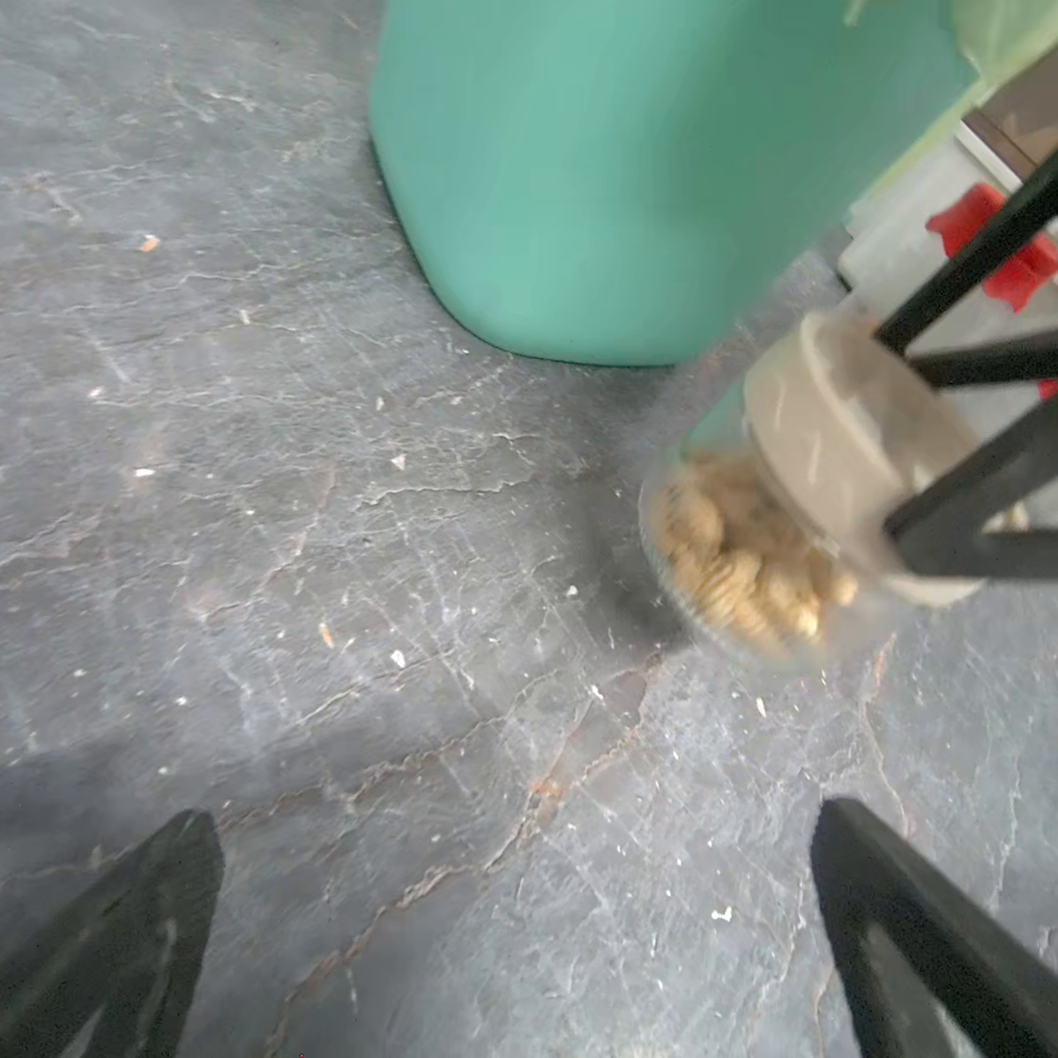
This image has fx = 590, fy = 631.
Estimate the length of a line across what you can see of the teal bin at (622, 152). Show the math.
True span ≈ 20.2 cm
Edge pixels: (386, 182), (873, 182)
Apparent span = 873 - 386 = 487 px
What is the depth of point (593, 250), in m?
0.219
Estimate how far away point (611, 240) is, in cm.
21.6
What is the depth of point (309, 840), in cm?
13.7
